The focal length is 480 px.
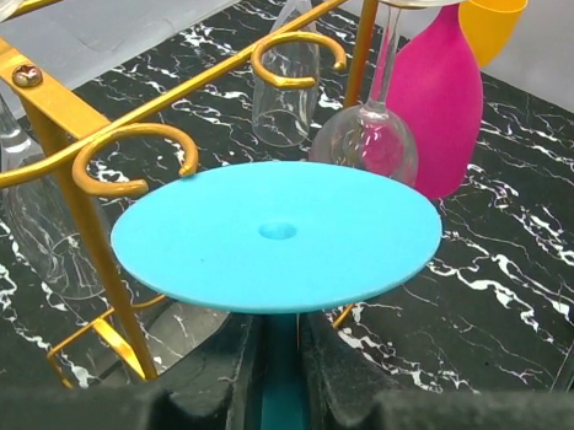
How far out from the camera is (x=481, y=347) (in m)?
0.467

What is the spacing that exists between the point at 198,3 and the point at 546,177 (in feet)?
2.010

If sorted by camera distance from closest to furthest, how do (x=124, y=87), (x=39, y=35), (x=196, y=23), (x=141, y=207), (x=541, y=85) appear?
(x=141, y=207) → (x=39, y=35) → (x=124, y=87) → (x=541, y=85) → (x=196, y=23)

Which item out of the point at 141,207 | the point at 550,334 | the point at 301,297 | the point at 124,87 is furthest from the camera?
the point at 124,87

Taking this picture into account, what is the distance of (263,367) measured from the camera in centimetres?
11.4

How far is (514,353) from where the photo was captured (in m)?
0.464

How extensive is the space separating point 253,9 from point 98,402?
0.914 metres

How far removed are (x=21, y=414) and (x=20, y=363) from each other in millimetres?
473

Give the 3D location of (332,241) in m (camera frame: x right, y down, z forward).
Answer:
(0.010, 0.006, 0.110)

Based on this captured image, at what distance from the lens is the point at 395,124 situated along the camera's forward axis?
279mm

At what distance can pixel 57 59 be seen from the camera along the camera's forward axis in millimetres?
675

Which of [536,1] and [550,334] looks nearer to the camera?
[550,334]

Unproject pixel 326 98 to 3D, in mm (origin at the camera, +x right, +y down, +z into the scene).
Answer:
(57, -167, 711)

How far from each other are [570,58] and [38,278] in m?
0.773

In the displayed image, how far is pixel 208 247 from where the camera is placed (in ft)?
0.354

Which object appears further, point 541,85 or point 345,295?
point 541,85

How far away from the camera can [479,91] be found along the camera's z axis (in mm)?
313

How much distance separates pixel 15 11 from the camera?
0.585 feet

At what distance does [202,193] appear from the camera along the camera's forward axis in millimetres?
129

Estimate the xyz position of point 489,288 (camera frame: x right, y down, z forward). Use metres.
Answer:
(0.219, 0.079, 0.514)

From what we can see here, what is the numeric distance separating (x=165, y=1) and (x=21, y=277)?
500mm

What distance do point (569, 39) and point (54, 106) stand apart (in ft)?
2.519

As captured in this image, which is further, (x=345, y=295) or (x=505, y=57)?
(x=505, y=57)
